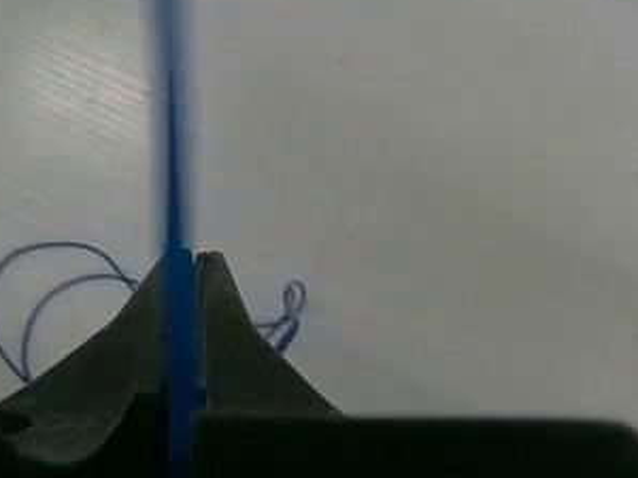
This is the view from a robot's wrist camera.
(1) Camera distance of pixel (94, 20)?
[1] 11.8 inches
[2] 6.0 inches
[3] 3.1 inches
[4] 23.1 inches
Solution: 1
(2) Q: distance between pixel (75, 270) and pixel (94, 20)?
[1] 1.9 inches
[2] 7.1 inches
[3] 13.5 inches
[4] 3.7 inches
Solution: 4
(3) Along the viewing direction, how far away is pixel (234, 226)?
[1] 17.2 inches
[2] 24.2 inches
[3] 12.2 inches
Solution: 3
(4) Pixel (313, 285) is how far from the camera?
[1] 12.4 inches
[2] 17.5 inches
Solution: 1
(5) Tell me how far into the scene pixel (18, 13) sits, measured from the camera.
[1] 7.2 inches
[2] 18.9 inches
[3] 11.7 inches
[4] 4.4 inches
Solution: 3
(6) I want to know how far pixel (45, 149) is from the camera.
[1] 24.4 inches
[2] 11.8 inches
Solution: 2
